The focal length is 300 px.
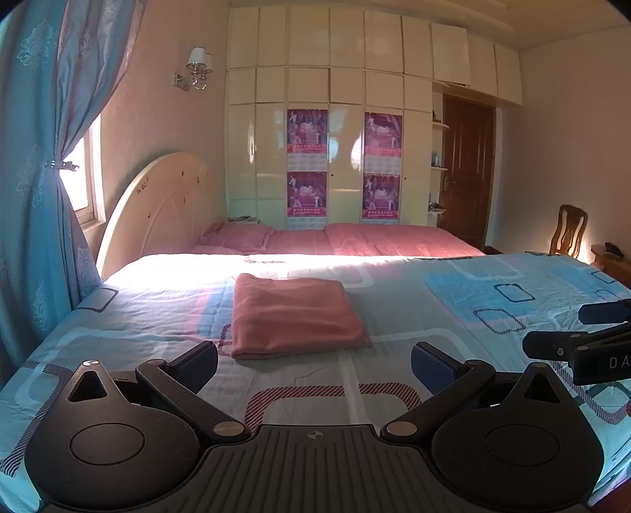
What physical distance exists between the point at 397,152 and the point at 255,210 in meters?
1.521

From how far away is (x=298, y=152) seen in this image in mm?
2621

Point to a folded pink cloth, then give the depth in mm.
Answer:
(293, 316), 550 mm

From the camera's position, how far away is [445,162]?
312.6 centimetres

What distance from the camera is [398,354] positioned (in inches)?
19.83

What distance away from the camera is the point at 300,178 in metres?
2.722

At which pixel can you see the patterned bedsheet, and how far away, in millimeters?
(414, 300), 693 millimeters

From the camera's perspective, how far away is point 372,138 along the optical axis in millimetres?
2618

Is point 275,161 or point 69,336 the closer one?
point 69,336

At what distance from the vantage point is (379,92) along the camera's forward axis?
7.938 ft

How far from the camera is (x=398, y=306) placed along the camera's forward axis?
26.43 inches

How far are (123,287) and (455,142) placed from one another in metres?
3.612

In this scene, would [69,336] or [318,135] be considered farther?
[318,135]

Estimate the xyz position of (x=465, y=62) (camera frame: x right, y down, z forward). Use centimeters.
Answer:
(158.3, -225.1, 224.7)

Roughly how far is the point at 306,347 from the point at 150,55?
152.2cm

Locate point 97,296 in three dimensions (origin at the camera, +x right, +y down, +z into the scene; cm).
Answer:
(-55.7, 5.5, 59.9)

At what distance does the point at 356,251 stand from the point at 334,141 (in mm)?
1445

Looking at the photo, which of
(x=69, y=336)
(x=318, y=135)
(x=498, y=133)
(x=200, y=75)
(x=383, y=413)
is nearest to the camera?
(x=383, y=413)

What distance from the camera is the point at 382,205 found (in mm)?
2903
